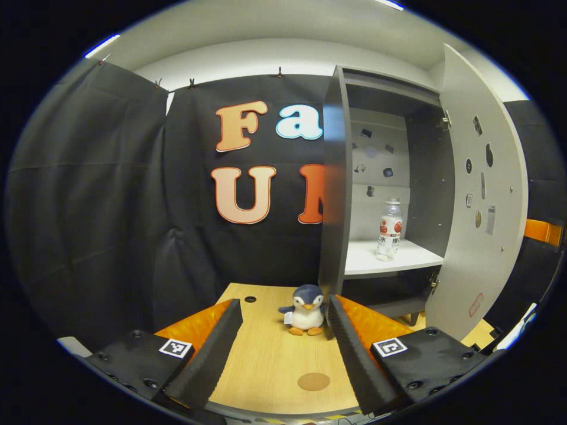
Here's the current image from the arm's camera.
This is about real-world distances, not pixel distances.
distance between point [201, 140] and point [306, 335]: 117.1 cm.
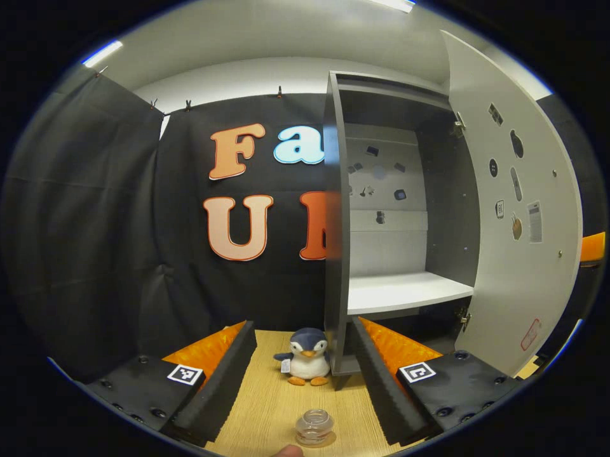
distance between point [281, 147] and point [218, 266]: 71.4 cm.
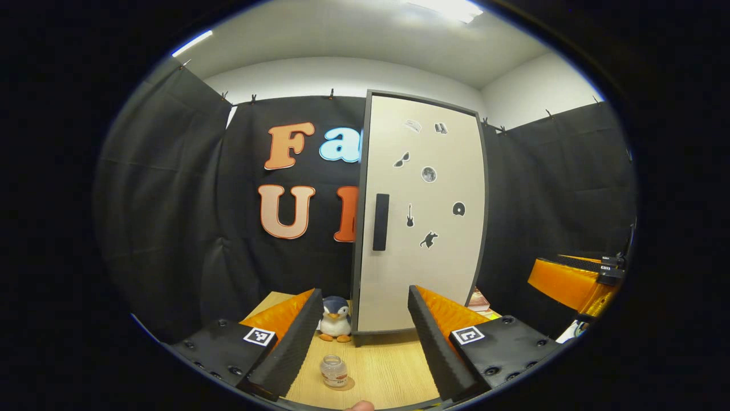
distance between point [261, 162] and point [286, 83]: 73.8 cm.
